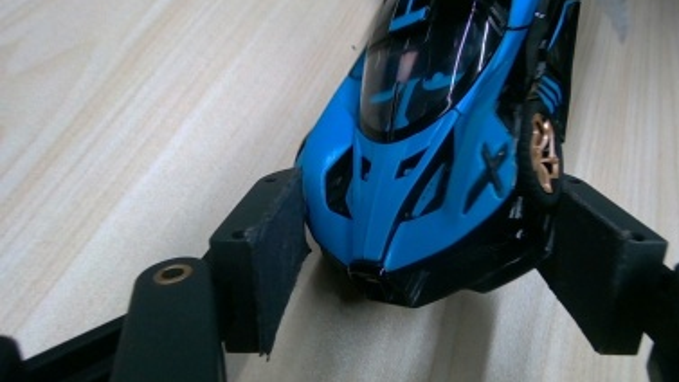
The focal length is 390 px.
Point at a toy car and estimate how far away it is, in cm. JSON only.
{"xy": [431, 154], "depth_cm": 7.9}
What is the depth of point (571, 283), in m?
0.078
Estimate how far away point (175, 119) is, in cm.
13.4
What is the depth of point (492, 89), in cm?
8.0
